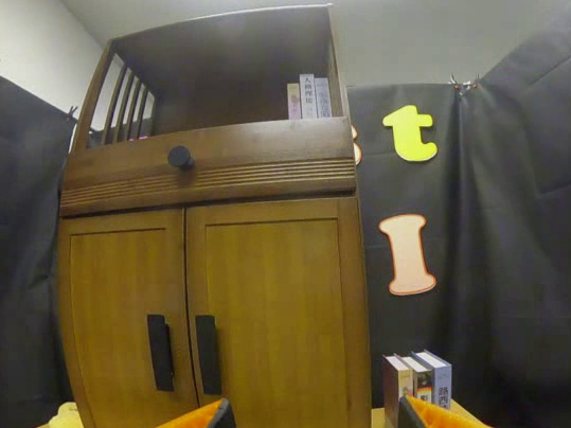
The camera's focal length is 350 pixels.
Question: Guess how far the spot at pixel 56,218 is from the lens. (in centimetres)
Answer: 140.6

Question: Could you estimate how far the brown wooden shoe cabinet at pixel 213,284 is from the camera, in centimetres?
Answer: 51.2

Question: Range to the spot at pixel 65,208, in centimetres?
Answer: 56.1

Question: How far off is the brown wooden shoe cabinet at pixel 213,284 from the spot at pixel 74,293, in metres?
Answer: 0.279

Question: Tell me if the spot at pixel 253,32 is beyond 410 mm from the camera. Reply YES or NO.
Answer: YES

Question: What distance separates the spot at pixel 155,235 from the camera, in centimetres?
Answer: 53.9

